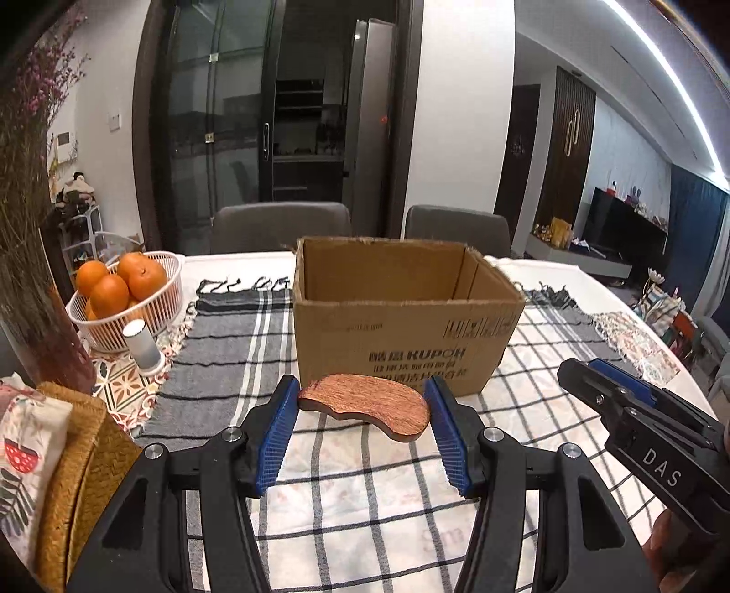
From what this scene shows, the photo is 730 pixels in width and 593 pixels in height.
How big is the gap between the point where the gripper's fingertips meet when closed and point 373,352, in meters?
0.132

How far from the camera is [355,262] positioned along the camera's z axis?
362 millimetres

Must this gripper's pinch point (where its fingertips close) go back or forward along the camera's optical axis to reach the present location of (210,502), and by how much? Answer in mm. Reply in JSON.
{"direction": "back", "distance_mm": 84}

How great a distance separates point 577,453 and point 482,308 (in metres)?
0.204

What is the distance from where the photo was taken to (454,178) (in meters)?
1.397

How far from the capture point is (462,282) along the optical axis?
38.9 centimetres

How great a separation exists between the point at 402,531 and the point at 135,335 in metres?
0.383

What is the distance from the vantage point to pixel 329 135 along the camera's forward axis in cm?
290.6

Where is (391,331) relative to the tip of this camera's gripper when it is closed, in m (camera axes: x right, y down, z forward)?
(0.026, -0.016, 0.118)

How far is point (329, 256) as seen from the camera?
35.1 centimetres

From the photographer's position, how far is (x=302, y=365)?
26.1 cm

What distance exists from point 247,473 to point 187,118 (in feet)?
5.767

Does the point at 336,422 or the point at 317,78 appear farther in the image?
the point at 317,78

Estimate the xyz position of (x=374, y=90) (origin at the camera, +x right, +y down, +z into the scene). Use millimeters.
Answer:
(73, -1270, 1254)

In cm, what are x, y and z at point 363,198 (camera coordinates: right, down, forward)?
(1.3, -69.0, 163.7)

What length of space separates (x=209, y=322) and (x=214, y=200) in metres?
1.313

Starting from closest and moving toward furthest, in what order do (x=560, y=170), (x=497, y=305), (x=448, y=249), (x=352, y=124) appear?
(x=497, y=305)
(x=448, y=249)
(x=352, y=124)
(x=560, y=170)

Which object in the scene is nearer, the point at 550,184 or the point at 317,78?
the point at 550,184

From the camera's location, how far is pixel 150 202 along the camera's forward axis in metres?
1.236

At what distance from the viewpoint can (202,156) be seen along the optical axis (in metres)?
1.214

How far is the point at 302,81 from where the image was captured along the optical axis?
2432mm

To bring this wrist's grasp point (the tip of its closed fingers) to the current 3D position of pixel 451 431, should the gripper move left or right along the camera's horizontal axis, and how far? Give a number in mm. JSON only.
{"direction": "right", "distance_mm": 29}

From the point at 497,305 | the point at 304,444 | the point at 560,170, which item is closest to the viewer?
the point at 497,305

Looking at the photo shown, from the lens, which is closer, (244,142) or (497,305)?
(497,305)

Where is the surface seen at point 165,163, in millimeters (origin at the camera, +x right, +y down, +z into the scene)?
(-1145, -859, 1174)

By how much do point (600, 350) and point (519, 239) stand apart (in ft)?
8.993

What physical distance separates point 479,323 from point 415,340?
6.7 centimetres
